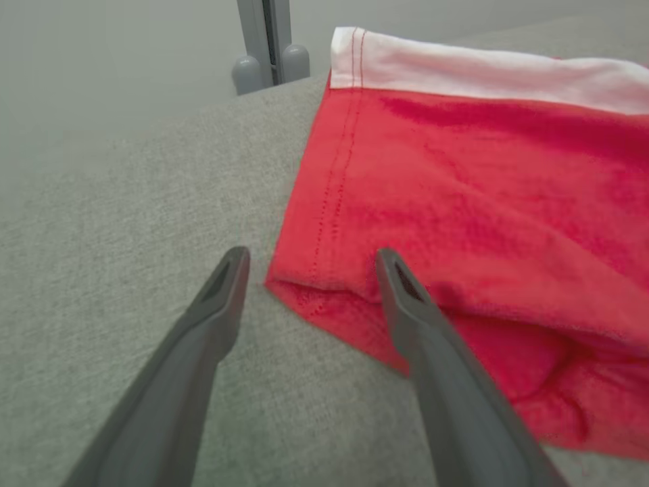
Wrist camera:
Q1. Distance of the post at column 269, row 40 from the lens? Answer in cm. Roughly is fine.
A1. Around 43 cm.

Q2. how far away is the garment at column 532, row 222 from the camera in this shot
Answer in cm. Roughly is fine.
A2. About 11 cm.

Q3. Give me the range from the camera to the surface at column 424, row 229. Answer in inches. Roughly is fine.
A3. 5 in or so.

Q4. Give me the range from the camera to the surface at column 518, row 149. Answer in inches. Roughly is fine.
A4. I'd say 6 in.

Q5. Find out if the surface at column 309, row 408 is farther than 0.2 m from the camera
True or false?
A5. false

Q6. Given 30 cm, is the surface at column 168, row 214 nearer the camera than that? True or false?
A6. true

